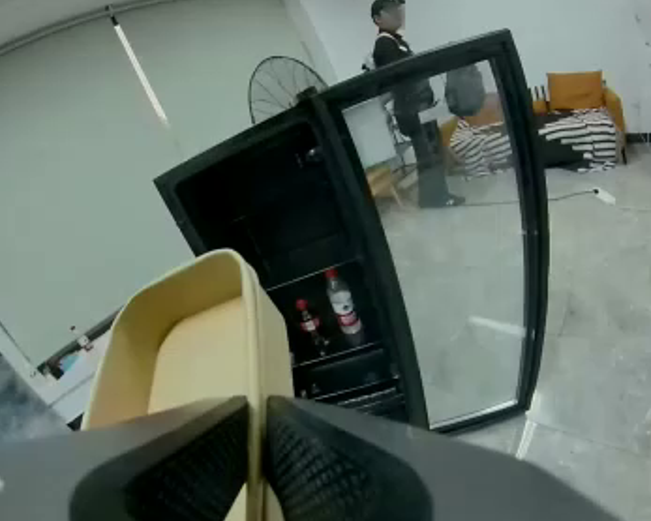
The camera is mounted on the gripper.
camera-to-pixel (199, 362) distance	0.17 m
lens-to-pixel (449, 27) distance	2.48 m
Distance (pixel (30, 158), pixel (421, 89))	2.17 m
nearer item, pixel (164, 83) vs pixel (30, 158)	Pixel (30, 158)
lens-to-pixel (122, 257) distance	1.66 m
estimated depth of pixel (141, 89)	1.60 m
